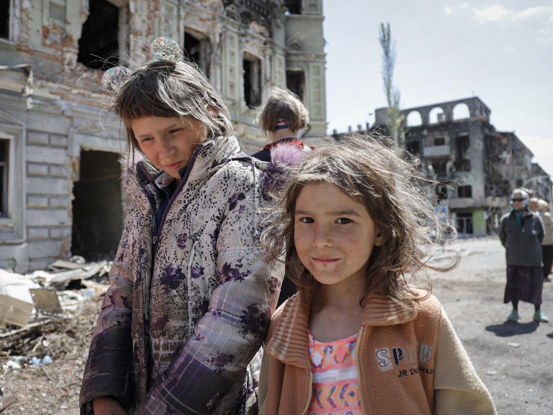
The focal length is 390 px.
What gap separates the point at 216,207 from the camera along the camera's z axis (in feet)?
4.01

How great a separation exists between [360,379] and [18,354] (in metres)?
4.71

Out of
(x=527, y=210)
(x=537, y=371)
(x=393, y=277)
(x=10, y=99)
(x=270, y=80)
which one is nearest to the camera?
(x=393, y=277)

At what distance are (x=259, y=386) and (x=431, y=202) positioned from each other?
1.03 m

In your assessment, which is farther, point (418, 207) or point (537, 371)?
point (537, 371)

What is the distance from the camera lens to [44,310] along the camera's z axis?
17.4ft

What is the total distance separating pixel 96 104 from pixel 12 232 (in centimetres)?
370

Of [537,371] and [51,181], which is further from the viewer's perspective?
[51,181]

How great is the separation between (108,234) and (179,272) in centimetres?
1198

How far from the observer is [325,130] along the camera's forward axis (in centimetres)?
1668

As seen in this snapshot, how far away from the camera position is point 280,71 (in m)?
15.7

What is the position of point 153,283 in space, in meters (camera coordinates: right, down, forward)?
(-0.40, 0.25, 1.26)

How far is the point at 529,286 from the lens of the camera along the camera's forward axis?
5938mm

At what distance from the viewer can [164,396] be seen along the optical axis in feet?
3.52

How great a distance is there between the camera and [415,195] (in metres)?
1.48

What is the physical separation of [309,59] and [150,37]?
7613mm

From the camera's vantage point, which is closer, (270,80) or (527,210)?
(527,210)

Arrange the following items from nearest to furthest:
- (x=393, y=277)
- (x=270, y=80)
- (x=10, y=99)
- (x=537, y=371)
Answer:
(x=393, y=277), (x=537, y=371), (x=10, y=99), (x=270, y=80)

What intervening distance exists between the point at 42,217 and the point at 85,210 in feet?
16.0

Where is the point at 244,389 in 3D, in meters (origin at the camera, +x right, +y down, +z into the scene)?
(-0.11, 0.62, 1.33)

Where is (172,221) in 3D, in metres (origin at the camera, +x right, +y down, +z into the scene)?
(-0.35, 0.05, 1.29)

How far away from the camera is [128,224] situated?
1.51 meters

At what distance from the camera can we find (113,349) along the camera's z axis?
1340 mm
